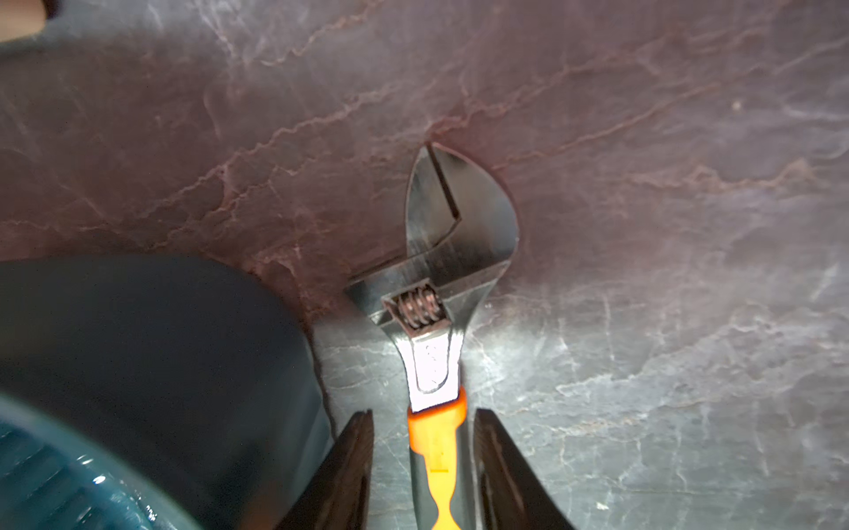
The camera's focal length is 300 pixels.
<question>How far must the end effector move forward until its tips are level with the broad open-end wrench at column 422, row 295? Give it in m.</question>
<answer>0.016m</answer>
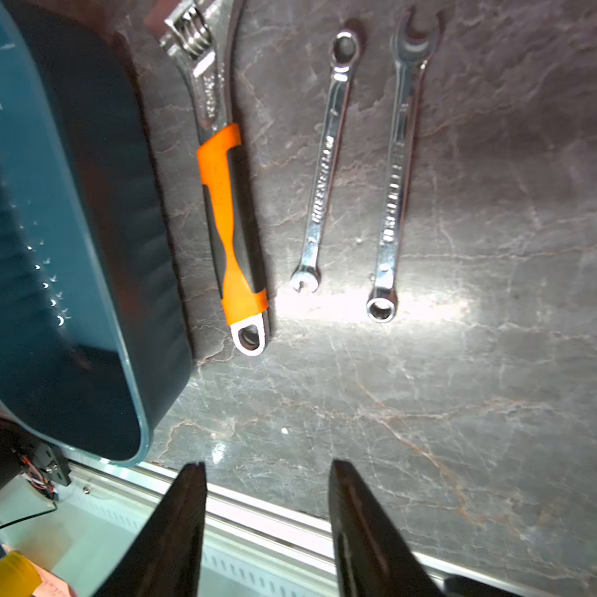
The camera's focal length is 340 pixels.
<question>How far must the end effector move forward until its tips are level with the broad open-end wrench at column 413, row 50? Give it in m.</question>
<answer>0.090m</answer>
